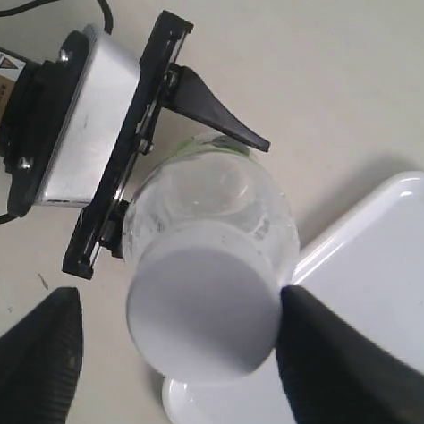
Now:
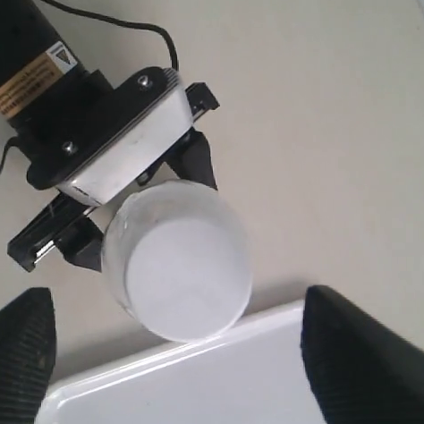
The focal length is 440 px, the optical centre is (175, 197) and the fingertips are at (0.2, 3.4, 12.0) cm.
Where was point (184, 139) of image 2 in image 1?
[170, 82]
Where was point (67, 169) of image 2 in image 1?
[34, 185]
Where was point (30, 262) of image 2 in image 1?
[87, 269]
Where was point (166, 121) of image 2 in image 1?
[106, 86]
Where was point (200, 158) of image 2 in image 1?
[195, 95]
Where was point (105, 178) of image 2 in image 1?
[75, 177]
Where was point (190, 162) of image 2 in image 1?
[186, 104]
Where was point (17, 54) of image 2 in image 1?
out of view
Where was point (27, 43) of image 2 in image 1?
out of view
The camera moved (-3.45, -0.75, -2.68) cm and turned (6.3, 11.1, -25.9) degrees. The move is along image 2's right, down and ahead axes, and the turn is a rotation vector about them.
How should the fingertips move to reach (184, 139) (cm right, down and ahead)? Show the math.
Match in image 1: (170, 82)
Lens distortion: small
Without the rotation = (170, 82) rotated by (-6.3, -11.1, 25.9) degrees = (127, 120)
Parallax in x = 127 - 184 = -57 px
Pixels from centre = 127 - 175 = -48 px
Depth = (focal length * move right - pixels from centre * move ahead) / parallax = (440 * (-3.45) - (-48) * (-2.68)) / (-57) = (-1518 - 128.64) / (-57) = -1646.64 / (-57) = 28.9 cm
Right of the camera = (x - centre x) * depth / focal length = (184 - 175) * 28.9 / 440 = 0.6 cm
Down from the camera = (y - centre y) * depth / focal length = (139 - 197) * 28.9 / 440 = -3.8 cm
From the fingertips = (right, down, depth) - fingertips = (0.6, -3.8, 28.9) - (0.2, 3.4, 12.0) = (0.4, -7.2, 16.9) cm
Would closing now pinch that exact spot? no
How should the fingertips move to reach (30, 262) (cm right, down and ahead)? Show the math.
Match in image 1: (87, 269)
Lens distortion: small
Without the rotation = (87, 269) rotated by (-6.3, -11.1, 25.9) degrees = (-43, 254)
Parallax in x = -43 - 30 = -73 px
Pixels from centre = -43 - 175 = -218 px
Depth = (focal length * move right - pixels from centre * move ahead) / parallax = (440 * (-3.45) - (-218) * (-2.68)) / (-73) = (-1518 - 584.24) / (-73) = -2102.24 / (-73) = 28.8 cm
Right of the camera = (x - centre x) * depth / focal length = (30 - 175) * 28.8 / 440 = -9.5 cm
Down from the camera = (y - centre y) * depth / focal length = (262 - 197) * 28.8 / 440 = 4.3 cm
From the fingertips = (right, down, depth) - fingertips = (-9.5, 4.3, 28.8) - (0.2, 3.4, 12.0) = (-9.7, 0.9, 16.8) cm
Would closing now pinch that exact spot? no
